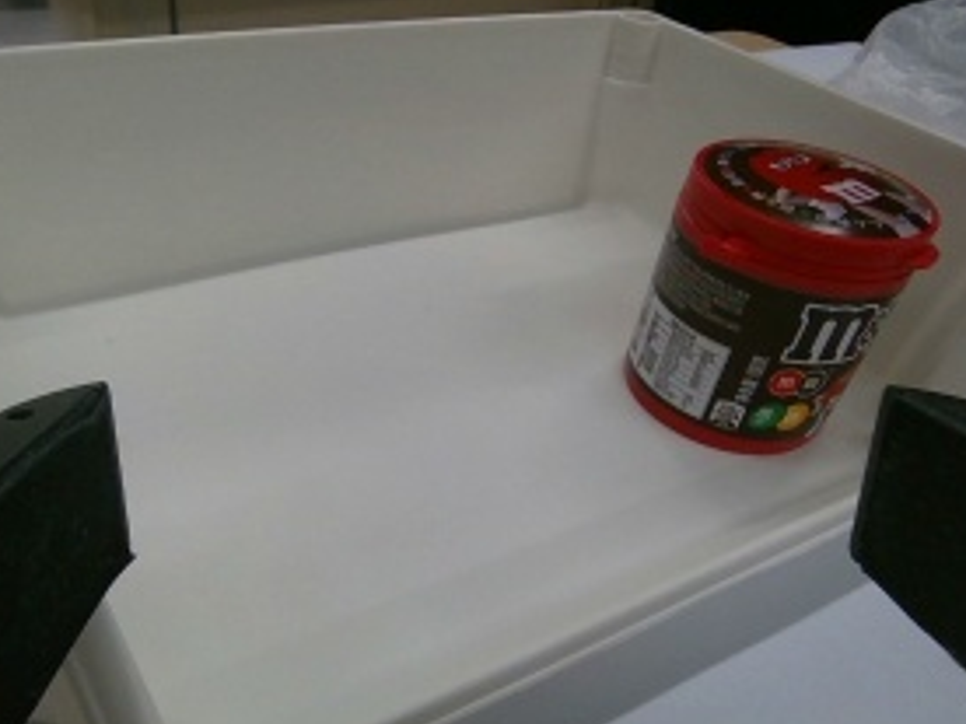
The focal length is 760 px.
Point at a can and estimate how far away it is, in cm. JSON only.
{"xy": [778, 295], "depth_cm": 19.6}
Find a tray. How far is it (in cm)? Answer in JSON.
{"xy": [246, 152], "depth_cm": 26.8}
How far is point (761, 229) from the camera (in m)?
0.19
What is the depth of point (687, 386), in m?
0.23
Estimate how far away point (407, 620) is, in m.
0.18
